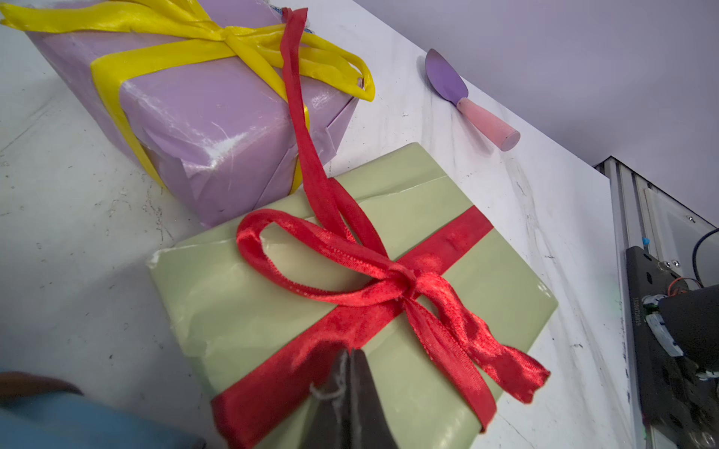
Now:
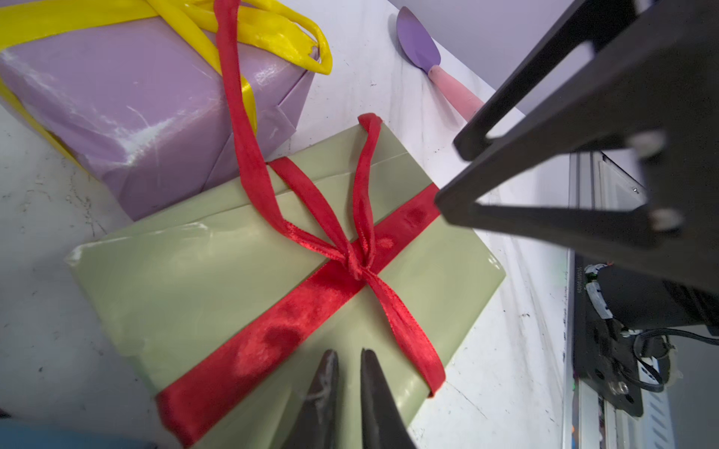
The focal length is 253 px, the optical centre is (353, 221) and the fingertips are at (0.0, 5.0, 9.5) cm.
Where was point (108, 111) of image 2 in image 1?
[198, 125]
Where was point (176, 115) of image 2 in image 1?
[249, 130]
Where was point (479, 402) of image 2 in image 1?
[533, 438]
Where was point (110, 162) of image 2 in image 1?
[198, 165]
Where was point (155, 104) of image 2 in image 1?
[233, 121]
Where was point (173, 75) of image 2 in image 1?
[247, 99]
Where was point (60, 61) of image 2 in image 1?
[165, 89]
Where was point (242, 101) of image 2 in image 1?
[304, 119]
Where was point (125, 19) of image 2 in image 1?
[211, 58]
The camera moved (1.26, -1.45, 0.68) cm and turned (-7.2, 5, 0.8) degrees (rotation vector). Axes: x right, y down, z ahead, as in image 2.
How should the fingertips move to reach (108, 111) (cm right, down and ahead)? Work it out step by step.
Match in image 1: (198, 125)
Lens distortion: small
Without the rotation = (198, 125) rotated by (7.2, -5, -0.8) degrees = (153, 82)
Disparity in x = 153 - 108 = 45 px
Pixels from centre = 153 - 353 = -200 px
Depth = (focal length · move right - pixels from centre · move ahead) / disparity = (253 · 1.26 - (-200) · 0.68) / 45 = (318.78 - (-136)) / 45 = 454.78 / 45 = 10.1 cm
Right of the camera ≈ -9.8 cm
Down from the camera ≈ -4.1 cm
Offset = (right, down, depth) - fingertips = (-9.8, -4.1, 10.1) - (0.0, 5.0, 9.5) = (-9.8, -9.1, 0.6) cm
Between the fingers? no
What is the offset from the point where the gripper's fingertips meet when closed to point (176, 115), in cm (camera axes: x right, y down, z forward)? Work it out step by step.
Match in image 1: (249, 130)
Lens distortion: small
Without the rotation = (249, 130) rotated by (7.2, -5, -0.8) degrees = (214, 89)
Disparity in x = 214 - 176 = 38 px
Pixels from centre = 214 - 353 = -139 px
Depth = (focal length · move right - pixels from centre · move ahead) / disparity = (253 · 1.26 - (-139) · 0.68) / 38 = (318.78 - (-94.52)) / 38 = 413.3 / 38 = 10.9 cm
Right of the camera ≈ -7.7 cm
Down from the camera ≈ -4.3 cm
Offset = (right, down, depth) - fingertips = (-7.7, -4.3, 10.9) - (0.0, 5.0, 9.5) = (-7.7, -9.3, 1.4) cm
Between the fingers? no
